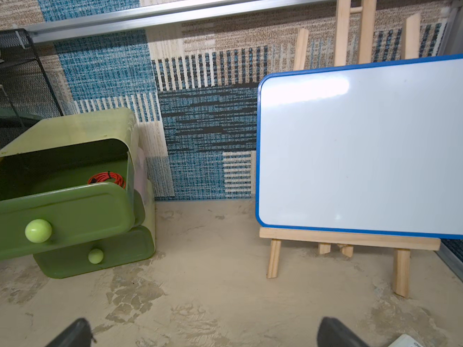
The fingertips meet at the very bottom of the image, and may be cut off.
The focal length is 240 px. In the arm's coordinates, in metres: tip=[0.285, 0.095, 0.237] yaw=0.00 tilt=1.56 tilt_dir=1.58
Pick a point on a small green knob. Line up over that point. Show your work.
Small green knob: pixel (39, 230)
Going straight down, the gripper lands: below the picture
Gap right in the picture ≈ -0.189 m
Gap up in the picture ≈ 0.151 m
Picture right, in the arm's axes = (cos(yaw), sin(yaw)) = (cos(0.00), sin(0.00)) = (1.000, 0.000)
Picture up, in the arm's axes = (-sin(yaw), cos(yaw)) = (0.000, 1.000)
Move = gap right × picture right + gap up × picture up = -0.189 × (1.000, 0.000) + 0.151 × (0.000, 1.000) = (-0.189, 0.151) m
New position = tip + move = (0.285, 0.095) + (-0.189, 0.151) = (0.096, 0.246) m
Distance to move = √((-0.189)² + 0.151²) = 0.242 m
Lined up to begin with (within 0.02 m)? 0.242 ≥ 0.02, so no
